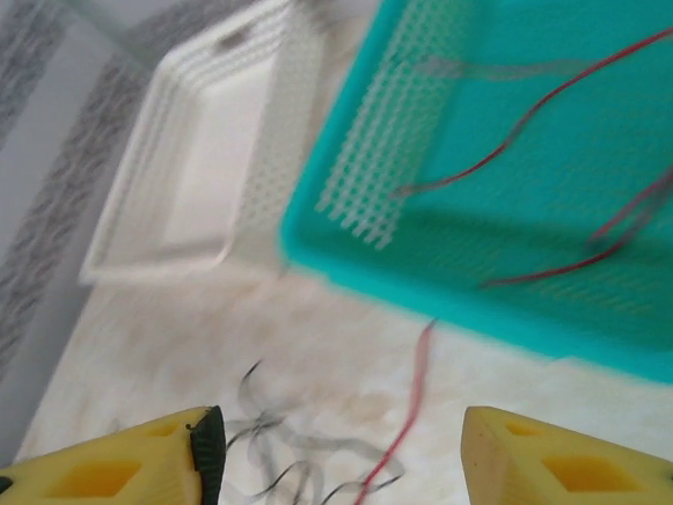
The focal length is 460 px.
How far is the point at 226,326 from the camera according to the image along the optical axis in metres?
0.475

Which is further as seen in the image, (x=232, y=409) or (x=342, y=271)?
(x=232, y=409)

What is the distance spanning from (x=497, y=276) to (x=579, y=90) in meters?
0.158

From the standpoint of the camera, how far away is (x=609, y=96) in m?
0.328

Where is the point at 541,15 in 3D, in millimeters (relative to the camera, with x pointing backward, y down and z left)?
(-391, -205, -177)

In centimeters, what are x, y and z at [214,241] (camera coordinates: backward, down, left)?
(-54.1, -1.3, 14.4)

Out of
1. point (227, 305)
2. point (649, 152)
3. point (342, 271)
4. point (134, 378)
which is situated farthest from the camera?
point (134, 378)

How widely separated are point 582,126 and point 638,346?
21.0 cm

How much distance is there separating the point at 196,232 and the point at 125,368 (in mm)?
186

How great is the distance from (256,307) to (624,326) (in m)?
0.318

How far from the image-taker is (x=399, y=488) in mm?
311

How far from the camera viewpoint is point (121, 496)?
6.1 centimetres

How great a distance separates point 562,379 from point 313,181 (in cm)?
20.9

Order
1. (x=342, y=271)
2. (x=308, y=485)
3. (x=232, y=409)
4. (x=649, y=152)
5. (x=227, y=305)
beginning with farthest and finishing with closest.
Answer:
(x=227, y=305) > (x=232, y=409) > (x=308, y=485) > (x=649, y=152) > (x=342, y=271)

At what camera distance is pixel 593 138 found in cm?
32.4

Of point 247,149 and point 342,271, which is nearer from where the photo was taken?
point 342,271

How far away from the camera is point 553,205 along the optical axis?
32.2cm

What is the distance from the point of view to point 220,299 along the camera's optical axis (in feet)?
1.627

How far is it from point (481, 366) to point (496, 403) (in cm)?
2.6

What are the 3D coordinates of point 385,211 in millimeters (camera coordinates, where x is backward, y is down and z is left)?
(-370, -33, -39)

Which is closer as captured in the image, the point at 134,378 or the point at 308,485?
the point at 308,485

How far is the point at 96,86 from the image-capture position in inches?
28.37

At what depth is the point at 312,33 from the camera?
523 millimetres
